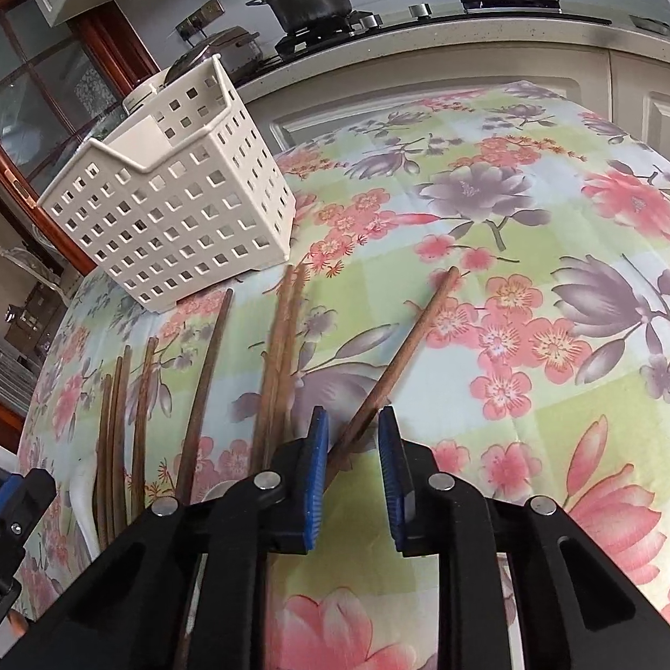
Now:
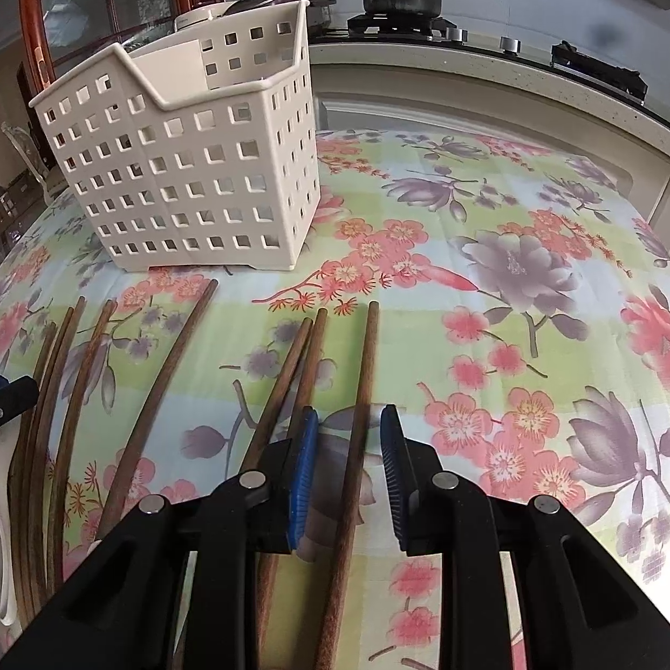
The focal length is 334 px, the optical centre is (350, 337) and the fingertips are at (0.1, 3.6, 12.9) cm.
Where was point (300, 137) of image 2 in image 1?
[255, 157]
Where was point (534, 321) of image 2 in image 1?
[496, 224]
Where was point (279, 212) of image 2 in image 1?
[257, 216]
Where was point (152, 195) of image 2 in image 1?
[159, 239]
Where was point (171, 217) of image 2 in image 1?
[180, 252]
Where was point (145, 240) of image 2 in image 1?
[166, 279]
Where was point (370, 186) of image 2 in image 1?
[335, 177]
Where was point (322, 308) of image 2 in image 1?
[317, 277]
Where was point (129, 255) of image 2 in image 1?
[157, 297]
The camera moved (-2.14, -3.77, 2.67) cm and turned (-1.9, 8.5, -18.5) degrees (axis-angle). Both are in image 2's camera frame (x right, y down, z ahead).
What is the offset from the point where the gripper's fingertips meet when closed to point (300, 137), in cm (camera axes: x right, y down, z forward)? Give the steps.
Match in image 1: (255, 157)
Lens distortion: significant, but it mostly cancels in the depth
With the camera's turn undone = (255, 157) rotated by (1.9, -8.5, 18.5) degrees = (267, 104)
Shift in x = 267 − 300 = -33 px
Pixels from centre = 267 − 350 = -83 px
Depth = (focal length × move right − pixels from centre × move ahead) ÷ shift = (334 × (-2.14) − (-83) × 2.67) ÷ (-33) = (-714.76 − (-221.61)) ÷ (-33) = -493.15 ÷ (-33) = 14.9 cm
Right of the camera ≈ -2.6 cm
Down from the camera ≈ -10.3 cm
Offset = (right, down, depth) − fingertips = (-2.6, -10.3, 14.9) − (0.1, 3.6, 12.9) = (-2.7, -13.9, 2.0) cm
Between the fingers? no
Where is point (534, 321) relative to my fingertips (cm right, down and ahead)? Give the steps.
Match in image 1: (496, 224)
Lens distortion: significant, but it mostly cancels in the depth
With the camera's turn undone = (496, 224) rotated by (1.9, -8.5, 18.5) degrees = (470, 261)
Shift in x = 470 − 534 = -64 px
Pixels from centre = 470 − 350 = 120 px
Depth = (focal length × move right − pixels from centre × move ahead) ÷ shift = (334 × (-2.14) − 120 × 2.67) ÷ (-64) = (-714.76 − 320.4) ÷ (-64) = -1035.16 ÷ (-64) = 16.2 cm
Right of the camera ≈ 10.0 cm
Down from the camera ≈ -0.9 cm
Offset = (right, down, depth) − fingertips = (10.0, -0.9, 16.2) − (0.1, 3.6, 12.9) = (9.9, -4.5, 3.3) cm
Between the fingers? no
